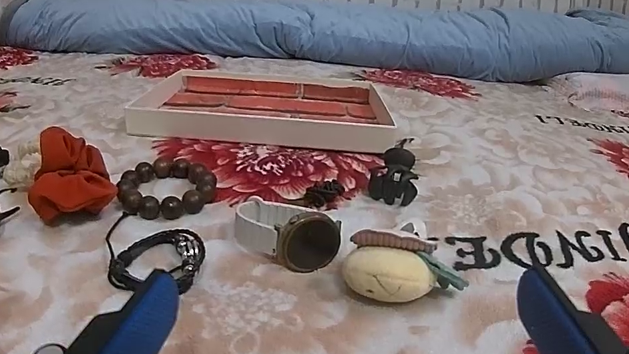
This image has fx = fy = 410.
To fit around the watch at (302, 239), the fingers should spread 7.6 centimeters.
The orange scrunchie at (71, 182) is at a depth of 26.1 centimeters.
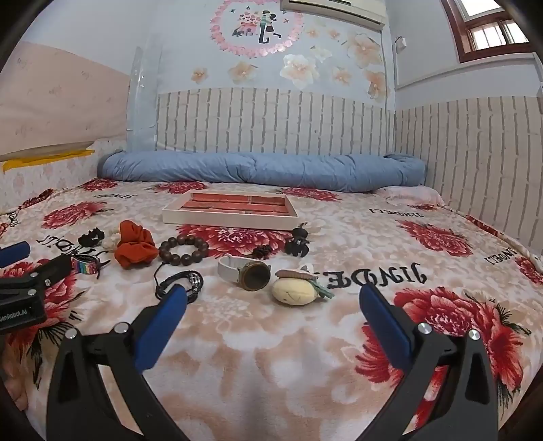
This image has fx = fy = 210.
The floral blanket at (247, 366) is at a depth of 14.5 centimeters.
